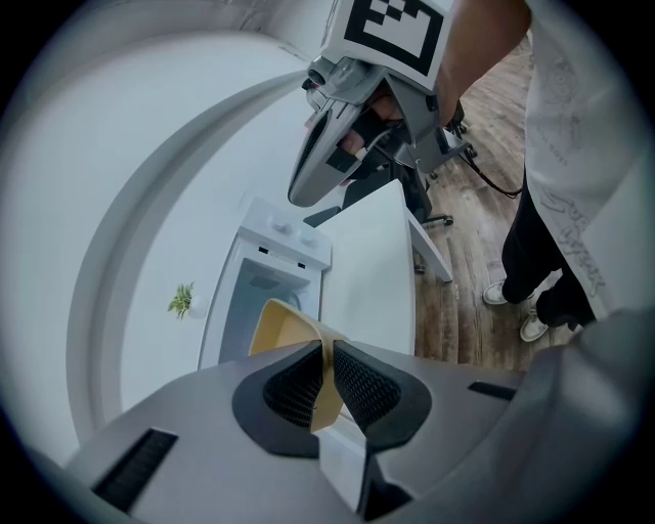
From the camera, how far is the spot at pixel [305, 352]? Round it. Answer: around 9 cm
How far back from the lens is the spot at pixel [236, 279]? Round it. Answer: around 28 cm
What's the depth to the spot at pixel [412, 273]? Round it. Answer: around 26 cm
